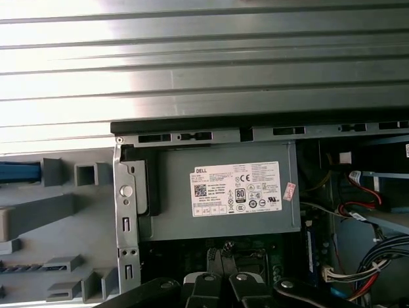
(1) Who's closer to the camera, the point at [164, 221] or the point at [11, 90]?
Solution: The point at [164, 221]
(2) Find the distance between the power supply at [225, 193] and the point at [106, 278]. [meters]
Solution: 0.225m
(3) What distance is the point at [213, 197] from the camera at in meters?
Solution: 0.222m
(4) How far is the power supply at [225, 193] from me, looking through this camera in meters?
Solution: 0.223m
